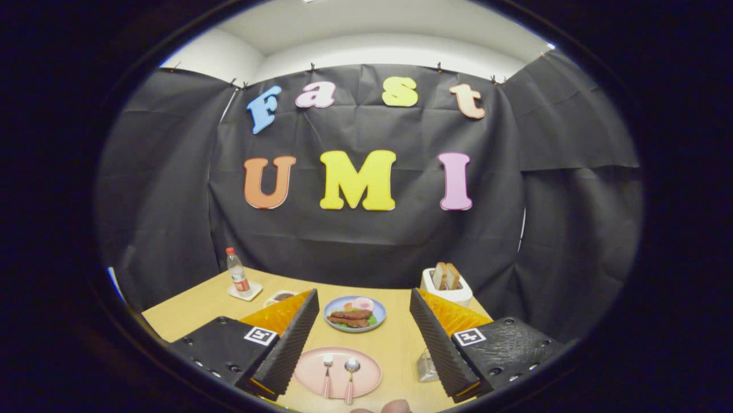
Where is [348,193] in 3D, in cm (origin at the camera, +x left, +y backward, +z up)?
(8.2, -83.6, 6.7)

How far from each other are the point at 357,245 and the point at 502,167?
34.20 inches

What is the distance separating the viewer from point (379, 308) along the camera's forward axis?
538 millimetres

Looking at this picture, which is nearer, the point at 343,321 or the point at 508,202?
the point at 343,321

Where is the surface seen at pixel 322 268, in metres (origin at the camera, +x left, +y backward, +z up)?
(0.212, -0.825, -0.337)

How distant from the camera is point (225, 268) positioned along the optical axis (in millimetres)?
860

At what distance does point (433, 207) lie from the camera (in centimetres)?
79.6

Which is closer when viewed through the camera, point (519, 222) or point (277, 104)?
point (519, 222)

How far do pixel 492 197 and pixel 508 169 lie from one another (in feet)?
0.673

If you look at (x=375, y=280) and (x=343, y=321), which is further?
(x=375, y=280)

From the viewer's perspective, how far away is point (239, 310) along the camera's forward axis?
16.20 inches

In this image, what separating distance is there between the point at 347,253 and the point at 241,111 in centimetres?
125.0

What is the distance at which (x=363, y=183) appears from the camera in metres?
0.832

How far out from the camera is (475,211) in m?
0.784

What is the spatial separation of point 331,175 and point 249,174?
483mm

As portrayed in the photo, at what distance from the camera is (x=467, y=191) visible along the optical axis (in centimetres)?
78.2

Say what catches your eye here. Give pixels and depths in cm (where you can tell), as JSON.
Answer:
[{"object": "small square coaster", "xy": [254, 290], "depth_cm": 54.5}, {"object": "small dish", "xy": [280, 297]}]

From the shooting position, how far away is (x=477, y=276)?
77.1cm
